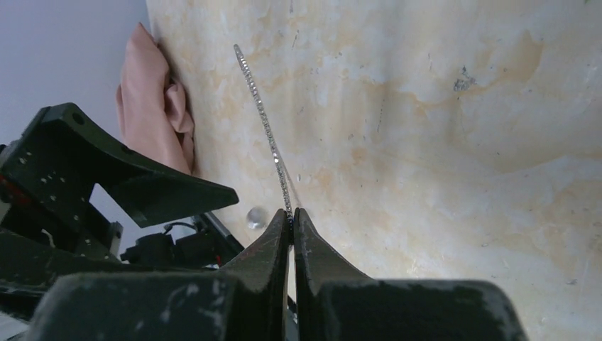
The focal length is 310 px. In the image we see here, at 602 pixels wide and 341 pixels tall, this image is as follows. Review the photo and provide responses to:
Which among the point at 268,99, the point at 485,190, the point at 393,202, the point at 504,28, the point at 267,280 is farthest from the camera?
the point at 268,99

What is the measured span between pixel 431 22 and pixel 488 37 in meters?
0.031

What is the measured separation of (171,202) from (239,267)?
162 mm

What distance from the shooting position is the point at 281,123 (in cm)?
29.8

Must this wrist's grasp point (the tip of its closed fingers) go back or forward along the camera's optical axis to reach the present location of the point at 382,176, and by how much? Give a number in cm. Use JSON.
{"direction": "forward", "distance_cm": 6.0}

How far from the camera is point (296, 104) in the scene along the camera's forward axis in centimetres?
27.0

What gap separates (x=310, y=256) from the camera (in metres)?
0.087

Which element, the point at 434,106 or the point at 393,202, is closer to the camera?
the point at 434,106

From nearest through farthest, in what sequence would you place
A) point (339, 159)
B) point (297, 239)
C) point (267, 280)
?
point (267, 280) < point (297, 239) < point (339, 159)

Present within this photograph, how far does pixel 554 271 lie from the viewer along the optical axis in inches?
5.42

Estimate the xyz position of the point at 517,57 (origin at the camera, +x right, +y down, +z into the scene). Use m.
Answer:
(0.093, -0.049, 0.130)

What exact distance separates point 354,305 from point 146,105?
56.4 cm

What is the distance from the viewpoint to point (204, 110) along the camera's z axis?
46.4 centimetres

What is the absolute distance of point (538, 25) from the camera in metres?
0.122

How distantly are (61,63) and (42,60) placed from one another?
27 mm

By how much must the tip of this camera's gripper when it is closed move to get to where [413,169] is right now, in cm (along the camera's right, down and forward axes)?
(7.2, -2.2, 3.8)

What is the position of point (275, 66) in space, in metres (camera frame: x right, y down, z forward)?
(-0.023, -0.098, 0.283)

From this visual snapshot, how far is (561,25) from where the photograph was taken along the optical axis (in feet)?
0.384

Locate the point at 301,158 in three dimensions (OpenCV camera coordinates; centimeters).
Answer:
(0.0, -1.3, 28.3)

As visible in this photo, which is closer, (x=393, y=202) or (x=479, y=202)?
(x=479, y=202)

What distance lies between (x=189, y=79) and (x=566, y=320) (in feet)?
1.682

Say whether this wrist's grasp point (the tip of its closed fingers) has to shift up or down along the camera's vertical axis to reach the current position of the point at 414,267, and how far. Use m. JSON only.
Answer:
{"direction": "down", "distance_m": 0.043}

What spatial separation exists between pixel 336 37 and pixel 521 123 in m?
0.129

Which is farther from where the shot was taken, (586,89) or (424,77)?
(424,77)

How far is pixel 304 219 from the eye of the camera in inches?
4.83

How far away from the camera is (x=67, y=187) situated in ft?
0.567

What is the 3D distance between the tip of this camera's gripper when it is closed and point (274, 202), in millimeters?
202
